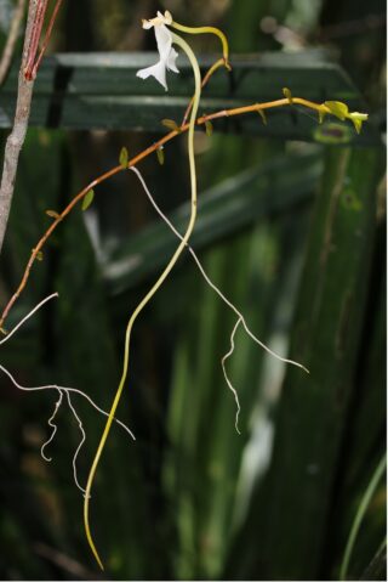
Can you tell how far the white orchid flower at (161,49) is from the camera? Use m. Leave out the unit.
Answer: 0.569
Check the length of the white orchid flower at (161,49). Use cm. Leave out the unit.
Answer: 3.5
